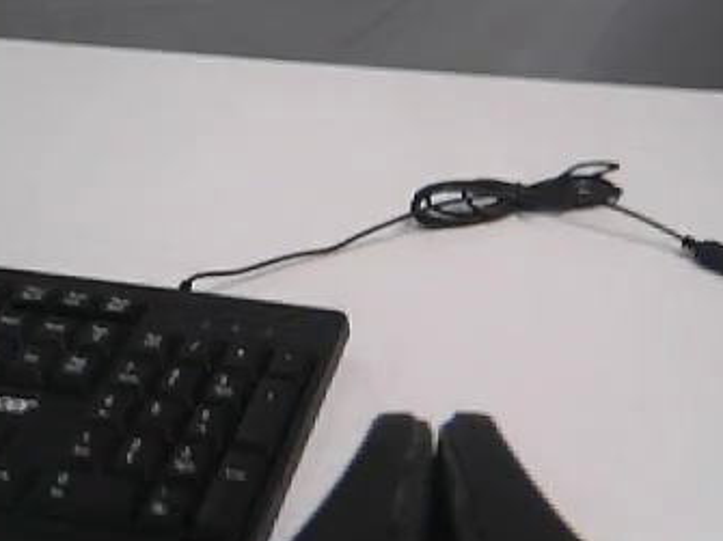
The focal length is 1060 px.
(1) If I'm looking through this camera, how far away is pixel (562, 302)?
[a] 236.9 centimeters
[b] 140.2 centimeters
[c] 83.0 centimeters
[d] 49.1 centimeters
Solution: [d] 49.1 centimeters
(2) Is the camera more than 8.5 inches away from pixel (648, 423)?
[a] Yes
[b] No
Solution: [a] Yes
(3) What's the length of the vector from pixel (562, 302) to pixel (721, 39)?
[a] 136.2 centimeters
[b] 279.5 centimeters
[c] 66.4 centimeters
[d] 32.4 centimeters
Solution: [c] 66.4 centimeters
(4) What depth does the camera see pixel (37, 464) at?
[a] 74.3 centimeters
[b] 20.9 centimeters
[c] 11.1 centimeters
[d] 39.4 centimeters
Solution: [d] 39.4 centimeters
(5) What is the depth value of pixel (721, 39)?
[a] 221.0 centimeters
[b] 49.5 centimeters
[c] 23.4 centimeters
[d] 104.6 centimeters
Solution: [d] 104.6 centimeters
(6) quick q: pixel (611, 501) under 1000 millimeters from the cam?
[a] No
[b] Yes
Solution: [b] Yes
